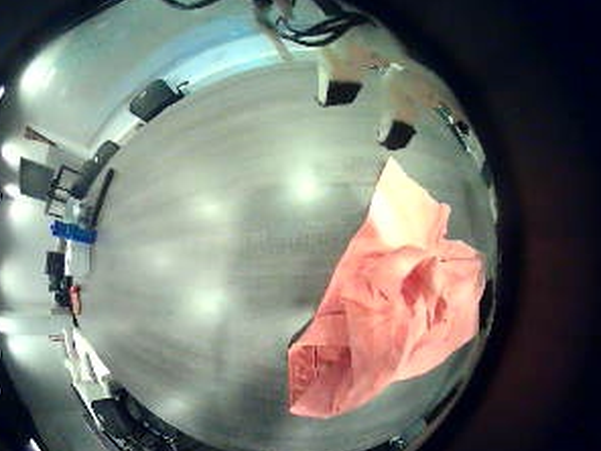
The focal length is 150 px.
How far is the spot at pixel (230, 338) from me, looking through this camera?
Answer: 185 millimeters
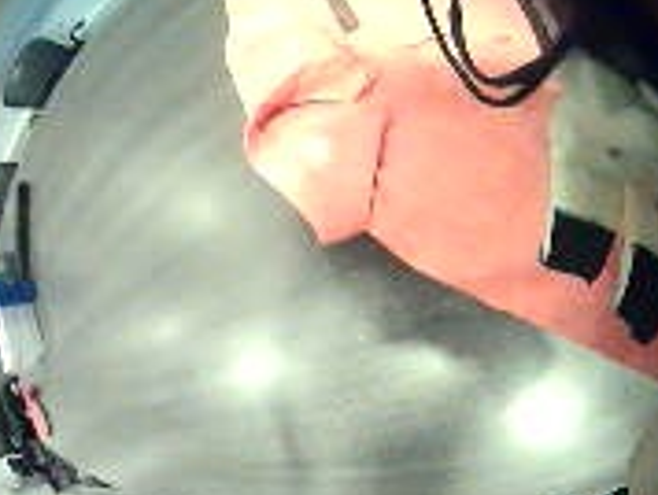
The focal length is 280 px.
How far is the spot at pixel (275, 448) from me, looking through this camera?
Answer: 260 millimeters
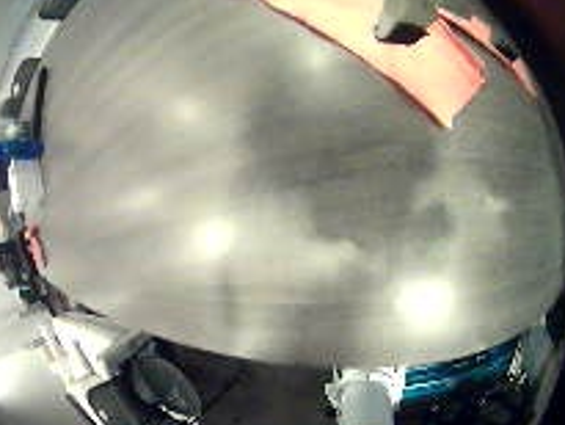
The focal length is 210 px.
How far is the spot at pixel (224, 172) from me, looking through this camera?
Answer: 252 millimeters
